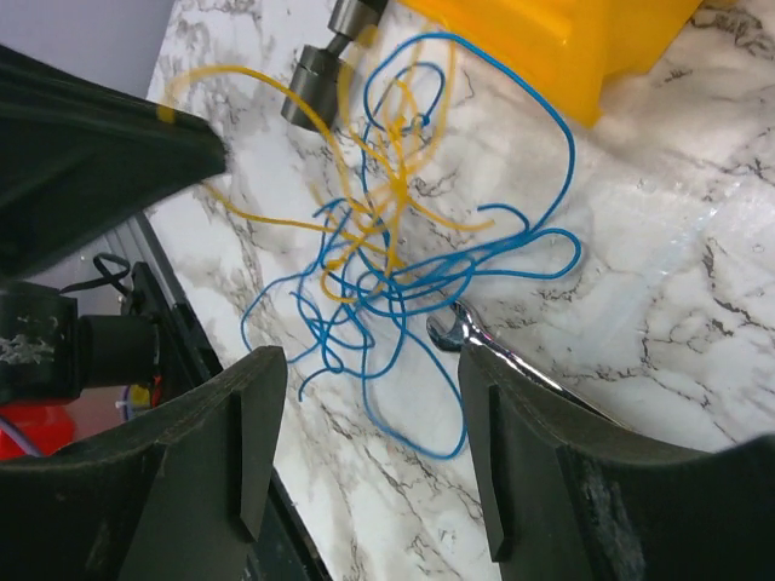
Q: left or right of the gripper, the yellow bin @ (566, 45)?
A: right
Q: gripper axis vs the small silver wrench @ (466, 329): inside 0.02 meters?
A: No.
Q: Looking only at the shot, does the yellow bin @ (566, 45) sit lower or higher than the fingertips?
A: Higher.
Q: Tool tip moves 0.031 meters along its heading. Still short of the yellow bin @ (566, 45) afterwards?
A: Yes.
